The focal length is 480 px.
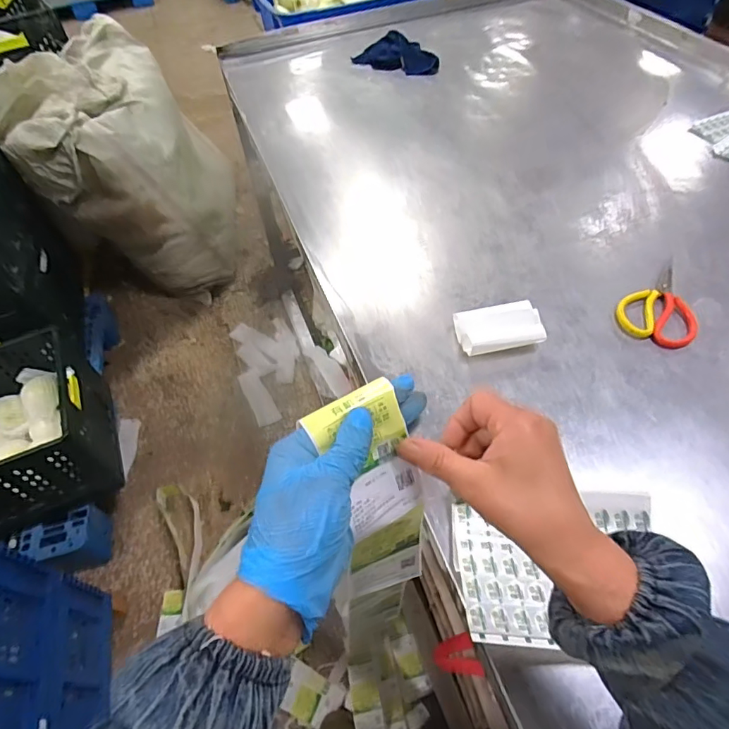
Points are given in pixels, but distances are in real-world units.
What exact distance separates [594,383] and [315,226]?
0.52m

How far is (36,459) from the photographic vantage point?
103.7 centimetres

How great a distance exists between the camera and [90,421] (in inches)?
45.28

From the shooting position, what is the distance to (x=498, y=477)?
0.29 m

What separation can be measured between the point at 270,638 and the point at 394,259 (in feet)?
2.11

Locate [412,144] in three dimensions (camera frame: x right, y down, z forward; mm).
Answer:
(103, -474, 1028)

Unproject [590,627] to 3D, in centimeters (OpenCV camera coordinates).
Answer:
(12.8, 14.9, 27.0)

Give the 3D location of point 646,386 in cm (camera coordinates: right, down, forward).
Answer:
(36.6, 2.9, 61.9)

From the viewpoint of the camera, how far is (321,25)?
142.1 centimetres

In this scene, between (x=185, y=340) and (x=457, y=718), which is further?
(x=185, y=340)

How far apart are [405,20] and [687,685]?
1.66 meters

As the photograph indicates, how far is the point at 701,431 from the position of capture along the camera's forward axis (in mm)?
578

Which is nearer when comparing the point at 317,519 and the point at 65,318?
the point at 317,519

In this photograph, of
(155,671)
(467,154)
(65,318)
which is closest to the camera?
(155,671)

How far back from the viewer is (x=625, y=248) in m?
0.79

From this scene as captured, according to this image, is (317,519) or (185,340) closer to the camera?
(317,519)

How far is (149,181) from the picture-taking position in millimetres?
1535

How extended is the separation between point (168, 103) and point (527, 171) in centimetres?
135.7

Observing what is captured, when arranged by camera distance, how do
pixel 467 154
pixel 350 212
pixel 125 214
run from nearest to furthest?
pixel 350 212
pixel 467 154
pixel 125 214

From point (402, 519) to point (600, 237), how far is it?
689mm

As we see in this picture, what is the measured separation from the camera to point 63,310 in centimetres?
140.7

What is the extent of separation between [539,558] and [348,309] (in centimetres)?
50.4

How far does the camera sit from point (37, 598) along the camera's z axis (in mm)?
841
